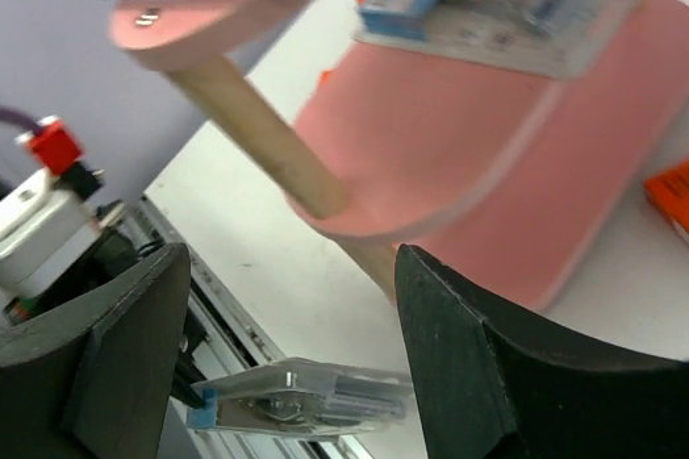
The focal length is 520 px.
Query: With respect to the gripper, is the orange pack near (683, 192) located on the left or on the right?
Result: right
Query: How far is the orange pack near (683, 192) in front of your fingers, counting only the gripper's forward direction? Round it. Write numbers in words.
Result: sixteen centimetres
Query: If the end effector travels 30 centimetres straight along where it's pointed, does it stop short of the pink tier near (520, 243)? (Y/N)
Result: N
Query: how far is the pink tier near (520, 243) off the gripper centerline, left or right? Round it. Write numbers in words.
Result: nineteen centimetres right
